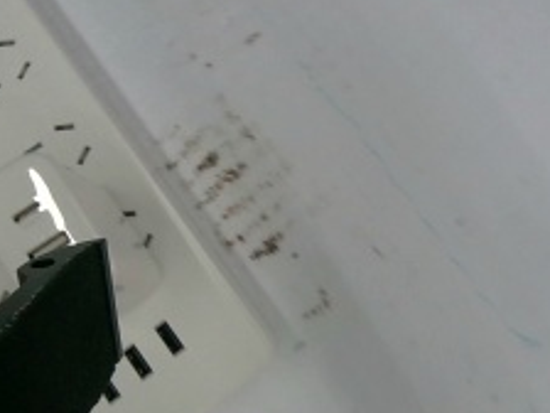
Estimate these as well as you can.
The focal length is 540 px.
Query: What's the straight distance from the spot at pixel (344, 1) over to the spot at pixel (87, 45) (inches)?
Result: 4.7 inches.
Query: Camera-to-spot at pixel (69, 200) range (inches)?
Result: 7.3 inches.
Query: The spot at pixel (87, 394) from the spot at pixel (524, 1), distance (inches)?
Result: 10.0 inches.
Query: Give me the range from the camera to the spot at pixel (524, 1). Use inches.
Result: 9.8 inches.
